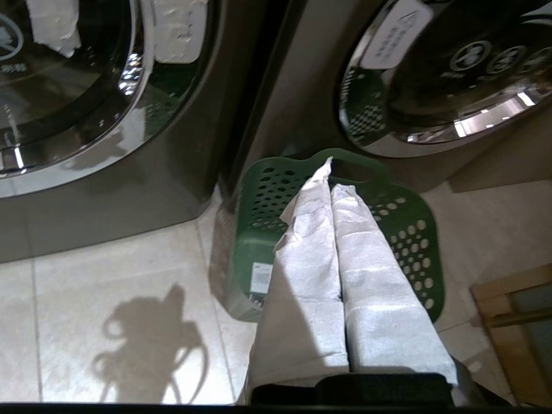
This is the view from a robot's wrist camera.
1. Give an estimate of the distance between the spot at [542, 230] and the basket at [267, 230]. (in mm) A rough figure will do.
954
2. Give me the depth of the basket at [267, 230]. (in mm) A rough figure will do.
914
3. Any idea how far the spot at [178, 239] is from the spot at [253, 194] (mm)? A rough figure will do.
241
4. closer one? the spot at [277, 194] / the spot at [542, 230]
spot at [277, 194]
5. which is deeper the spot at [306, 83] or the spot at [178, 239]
spot at [178, 239]
